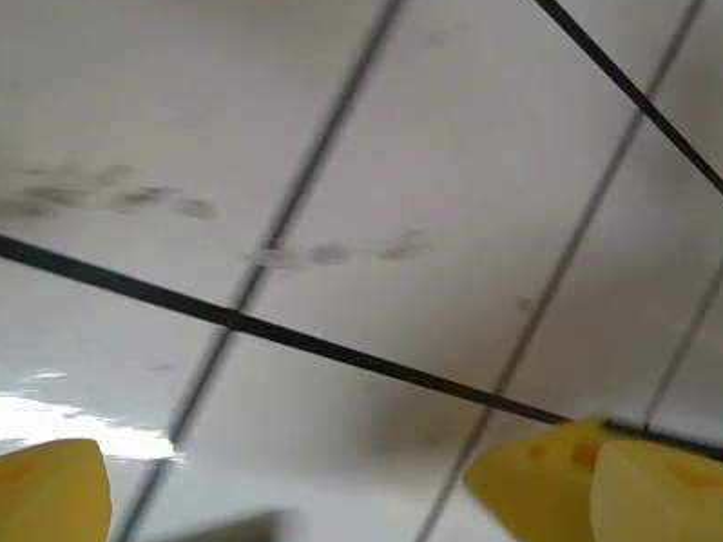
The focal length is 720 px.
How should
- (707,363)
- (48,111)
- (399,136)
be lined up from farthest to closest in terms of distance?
(707,363), (399,136), (48,111)

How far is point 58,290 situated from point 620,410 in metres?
0.215

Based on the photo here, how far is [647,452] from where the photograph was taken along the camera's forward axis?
0.287ft

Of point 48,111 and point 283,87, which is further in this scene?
point 283,87

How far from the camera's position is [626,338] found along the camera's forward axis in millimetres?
257

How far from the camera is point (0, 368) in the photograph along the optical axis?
127 millimetres

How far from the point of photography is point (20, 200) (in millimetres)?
118

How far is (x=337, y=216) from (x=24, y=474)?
92 millimetres

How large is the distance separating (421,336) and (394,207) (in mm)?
40

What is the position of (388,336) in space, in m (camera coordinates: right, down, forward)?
(0.007, 0.016, 0.184)

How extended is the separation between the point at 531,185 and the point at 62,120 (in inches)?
4.92

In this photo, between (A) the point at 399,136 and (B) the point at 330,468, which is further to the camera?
(B) the point at 330,468

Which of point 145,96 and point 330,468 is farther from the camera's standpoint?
point 330,468

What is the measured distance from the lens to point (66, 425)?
13.9 centimetres

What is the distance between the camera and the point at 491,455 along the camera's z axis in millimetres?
188

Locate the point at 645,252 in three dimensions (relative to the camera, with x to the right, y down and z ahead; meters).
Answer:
(0.096, -0.006, 0.245)

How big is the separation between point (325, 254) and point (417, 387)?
0.055m

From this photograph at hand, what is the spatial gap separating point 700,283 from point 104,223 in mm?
230

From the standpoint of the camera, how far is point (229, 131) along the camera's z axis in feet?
0.446

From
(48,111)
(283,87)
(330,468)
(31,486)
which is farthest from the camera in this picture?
(330,468)

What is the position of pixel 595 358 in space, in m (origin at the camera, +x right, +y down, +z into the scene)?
(0.079, 0.029, 0.249)

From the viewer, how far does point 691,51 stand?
0.219 m

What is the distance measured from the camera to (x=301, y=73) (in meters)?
0.141
